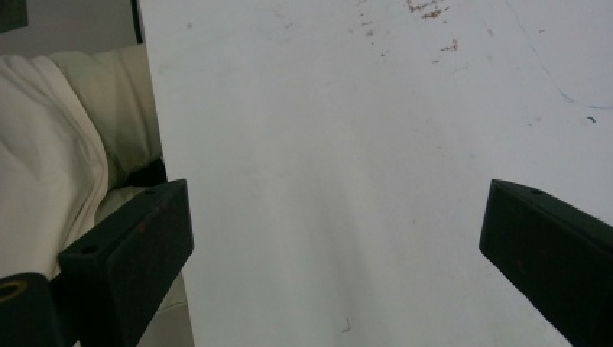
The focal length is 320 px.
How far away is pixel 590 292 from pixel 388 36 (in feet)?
0.762

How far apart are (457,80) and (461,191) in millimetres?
87

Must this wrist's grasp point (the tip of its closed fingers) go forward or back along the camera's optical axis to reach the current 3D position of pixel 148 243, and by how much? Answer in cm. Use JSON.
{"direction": "back", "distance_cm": 4.2}

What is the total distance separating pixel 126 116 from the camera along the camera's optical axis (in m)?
0.397

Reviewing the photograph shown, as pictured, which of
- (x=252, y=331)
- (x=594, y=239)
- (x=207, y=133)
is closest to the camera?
(x=594, y=239)

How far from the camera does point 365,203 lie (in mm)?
218

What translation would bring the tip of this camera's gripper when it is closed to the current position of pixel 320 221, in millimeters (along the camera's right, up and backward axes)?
(1, -27, -105)

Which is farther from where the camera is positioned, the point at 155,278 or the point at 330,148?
the point at 330,148

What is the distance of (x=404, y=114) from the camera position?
9.18 inches

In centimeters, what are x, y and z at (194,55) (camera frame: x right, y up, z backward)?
(-9.3, 9.8, -26.0)

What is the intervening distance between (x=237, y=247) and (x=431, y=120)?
16.7cm

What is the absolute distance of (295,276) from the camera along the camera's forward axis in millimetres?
208

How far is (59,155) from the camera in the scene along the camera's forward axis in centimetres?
32.5

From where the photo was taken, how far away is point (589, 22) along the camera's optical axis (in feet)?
0.796

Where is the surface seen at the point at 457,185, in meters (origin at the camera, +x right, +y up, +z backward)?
(0.105, -0.009, -0.216)

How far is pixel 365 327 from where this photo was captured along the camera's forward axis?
0.645 feet

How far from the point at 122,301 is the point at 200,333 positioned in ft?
0.548

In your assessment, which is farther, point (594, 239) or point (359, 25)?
point (359, 25)

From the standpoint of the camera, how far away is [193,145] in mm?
241

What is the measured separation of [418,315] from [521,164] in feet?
0.412

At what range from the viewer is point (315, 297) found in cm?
20.4

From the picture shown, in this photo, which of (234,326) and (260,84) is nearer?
(234,326)

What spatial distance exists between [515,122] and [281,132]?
17.0 centimetres

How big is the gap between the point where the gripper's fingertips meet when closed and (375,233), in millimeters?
112

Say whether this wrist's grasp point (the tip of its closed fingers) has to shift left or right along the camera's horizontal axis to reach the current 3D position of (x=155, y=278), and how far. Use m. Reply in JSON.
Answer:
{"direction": "left", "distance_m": 0.044}

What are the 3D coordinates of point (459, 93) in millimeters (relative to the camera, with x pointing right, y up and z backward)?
(115, 60, -234)

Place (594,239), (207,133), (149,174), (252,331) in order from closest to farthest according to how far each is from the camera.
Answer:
(594,239)
(252,331)
(207,133)
(149,174)
